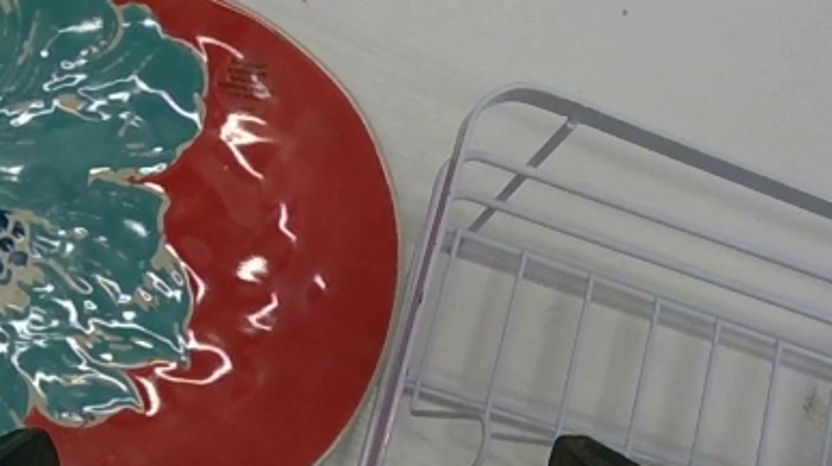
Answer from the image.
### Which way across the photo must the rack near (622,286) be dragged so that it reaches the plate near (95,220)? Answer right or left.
left

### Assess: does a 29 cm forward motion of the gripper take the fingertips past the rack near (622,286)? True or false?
True.

